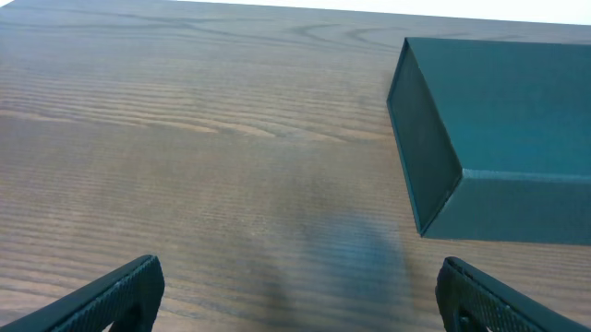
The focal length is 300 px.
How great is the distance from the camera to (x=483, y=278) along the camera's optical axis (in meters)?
0.077

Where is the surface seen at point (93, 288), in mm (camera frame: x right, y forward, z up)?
(-48, 69, -28)

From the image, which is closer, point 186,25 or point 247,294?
point 247,294

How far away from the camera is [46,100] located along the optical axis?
34.8 cm

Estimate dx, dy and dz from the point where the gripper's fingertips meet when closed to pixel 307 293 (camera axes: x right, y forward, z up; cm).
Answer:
(0.8, 11.6, -5.6)

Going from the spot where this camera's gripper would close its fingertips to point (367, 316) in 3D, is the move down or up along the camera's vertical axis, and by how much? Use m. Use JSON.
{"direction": "down", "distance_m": 0.068}

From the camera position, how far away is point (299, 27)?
493 mm

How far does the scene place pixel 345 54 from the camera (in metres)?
0.437

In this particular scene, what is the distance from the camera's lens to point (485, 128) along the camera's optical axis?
21.0cm

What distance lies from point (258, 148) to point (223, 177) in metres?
0.048

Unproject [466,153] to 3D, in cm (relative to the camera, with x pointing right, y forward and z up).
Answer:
(11.0, 19.4, 0.9)

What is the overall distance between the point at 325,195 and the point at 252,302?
0.107 m

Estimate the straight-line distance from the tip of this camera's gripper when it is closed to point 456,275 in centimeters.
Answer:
4.7

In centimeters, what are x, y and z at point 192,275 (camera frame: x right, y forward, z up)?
(-7.7, 21.8, -7.9)

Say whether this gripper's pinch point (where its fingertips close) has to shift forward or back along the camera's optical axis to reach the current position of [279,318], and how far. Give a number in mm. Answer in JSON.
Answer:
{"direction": "forward", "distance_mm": 105}

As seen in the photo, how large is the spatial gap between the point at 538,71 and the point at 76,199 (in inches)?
16.59

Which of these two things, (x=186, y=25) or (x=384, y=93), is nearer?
(x=384, y=93)

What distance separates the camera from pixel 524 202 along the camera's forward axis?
203 mm

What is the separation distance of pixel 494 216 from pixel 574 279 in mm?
81

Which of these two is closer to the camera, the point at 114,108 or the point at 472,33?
the point at 114,108

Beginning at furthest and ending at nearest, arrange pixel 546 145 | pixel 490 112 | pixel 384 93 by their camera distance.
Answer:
pixel 384 93, pixel 490 112, pixel 546 145

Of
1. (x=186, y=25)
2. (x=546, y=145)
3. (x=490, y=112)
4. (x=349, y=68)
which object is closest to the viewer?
(x=546, y=145)

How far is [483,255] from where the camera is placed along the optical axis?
0.234 m

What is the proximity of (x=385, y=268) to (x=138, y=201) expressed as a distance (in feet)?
0.698

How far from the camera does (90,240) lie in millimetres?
234

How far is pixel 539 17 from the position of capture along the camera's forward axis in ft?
1.779

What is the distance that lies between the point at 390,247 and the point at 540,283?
111mm
